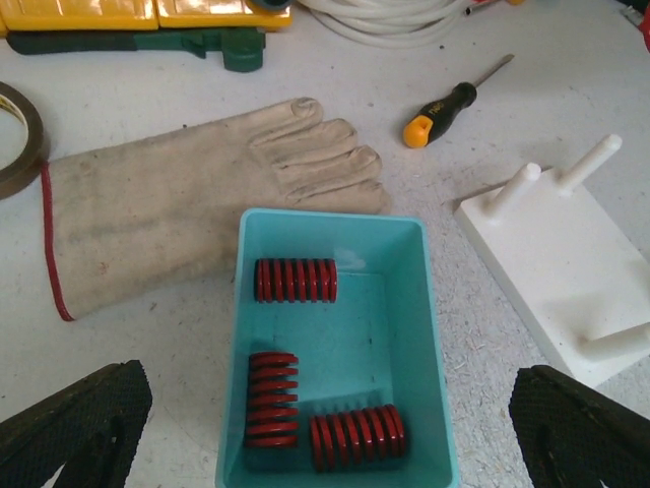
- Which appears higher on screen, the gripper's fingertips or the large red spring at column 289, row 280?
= the large red spring at column 289, row 280
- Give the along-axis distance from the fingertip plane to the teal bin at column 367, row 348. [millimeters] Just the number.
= 142
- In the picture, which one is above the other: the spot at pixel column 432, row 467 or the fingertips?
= the fingertips
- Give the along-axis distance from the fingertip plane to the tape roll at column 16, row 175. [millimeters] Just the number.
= 199
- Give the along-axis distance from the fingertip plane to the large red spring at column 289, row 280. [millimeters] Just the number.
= 150
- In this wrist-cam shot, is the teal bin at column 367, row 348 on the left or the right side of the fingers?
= right
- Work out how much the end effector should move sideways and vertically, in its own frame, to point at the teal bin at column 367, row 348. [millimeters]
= 22 to the right, 105 down
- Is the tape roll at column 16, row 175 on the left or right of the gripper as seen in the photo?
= left
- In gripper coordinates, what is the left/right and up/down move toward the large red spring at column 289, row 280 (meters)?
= 0.029 to the left, 0.057 down
